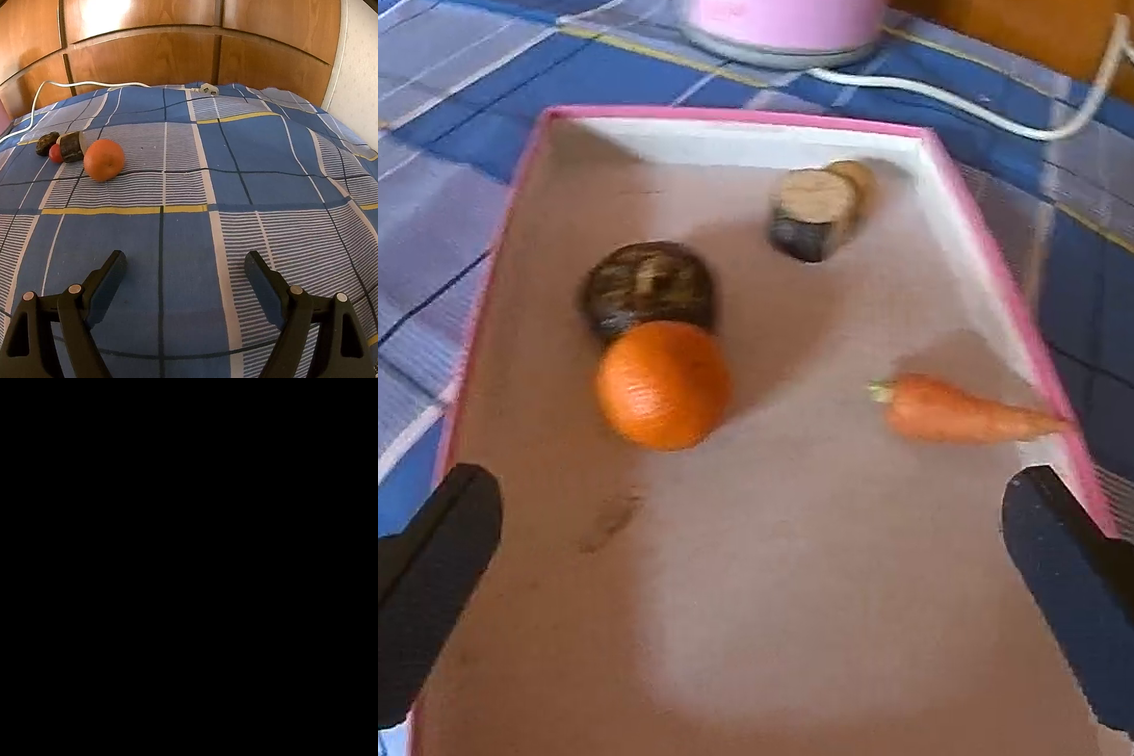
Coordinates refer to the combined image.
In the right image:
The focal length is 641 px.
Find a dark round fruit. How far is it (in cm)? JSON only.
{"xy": [649, 286], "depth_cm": 20.8}
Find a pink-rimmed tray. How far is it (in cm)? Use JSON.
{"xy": [996, 268], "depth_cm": 23.5}
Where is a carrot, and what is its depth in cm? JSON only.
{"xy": [964, 416], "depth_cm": 19.3}
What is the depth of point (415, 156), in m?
0.295
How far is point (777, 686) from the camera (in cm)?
14.5
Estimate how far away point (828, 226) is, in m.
0.252
